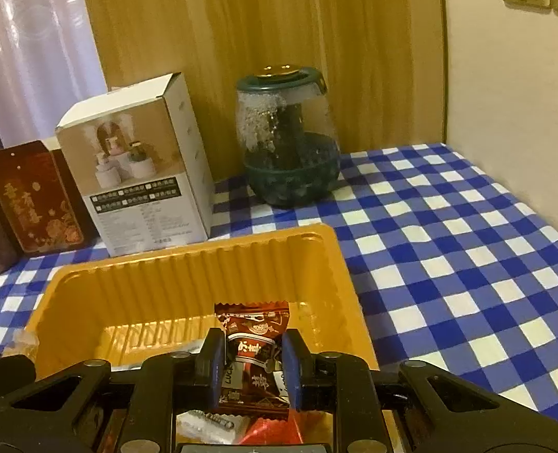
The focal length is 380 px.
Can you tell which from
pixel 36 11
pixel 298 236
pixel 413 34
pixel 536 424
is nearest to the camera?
pixel 536 424

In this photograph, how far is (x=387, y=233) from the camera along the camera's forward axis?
0.42 meters

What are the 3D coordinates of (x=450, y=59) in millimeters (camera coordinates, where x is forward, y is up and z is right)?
(534, 266, 274)

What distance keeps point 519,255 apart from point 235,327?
0.35 m

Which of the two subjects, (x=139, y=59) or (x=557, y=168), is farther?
(x=139, y=59)

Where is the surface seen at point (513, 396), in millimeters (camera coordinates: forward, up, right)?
(234, -125, 181)

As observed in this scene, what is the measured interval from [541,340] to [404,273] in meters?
0.15

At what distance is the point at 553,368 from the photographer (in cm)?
24.3

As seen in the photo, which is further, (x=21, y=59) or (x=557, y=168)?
(x=21, y=59)

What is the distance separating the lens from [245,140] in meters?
0.45

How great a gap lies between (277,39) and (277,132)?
0.533 feet

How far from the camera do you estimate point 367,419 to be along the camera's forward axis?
64mm

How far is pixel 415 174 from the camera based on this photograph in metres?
0.53

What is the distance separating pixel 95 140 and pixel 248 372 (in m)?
0.34

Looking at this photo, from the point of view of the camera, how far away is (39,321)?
0.28 meters

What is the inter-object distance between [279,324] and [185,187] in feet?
0.99

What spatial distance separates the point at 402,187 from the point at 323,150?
130mm

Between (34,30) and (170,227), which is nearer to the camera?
(170,227)

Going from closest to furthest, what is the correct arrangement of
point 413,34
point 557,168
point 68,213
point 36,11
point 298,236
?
point 298,236 < point 557,168 < point 68,213 < point 413,34 < point 36,11

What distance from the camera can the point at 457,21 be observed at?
47.8cm

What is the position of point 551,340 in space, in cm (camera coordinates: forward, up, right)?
(26.5, -9.4, 23.9)

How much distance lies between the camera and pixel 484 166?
52.3cm

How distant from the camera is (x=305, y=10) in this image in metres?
0.47
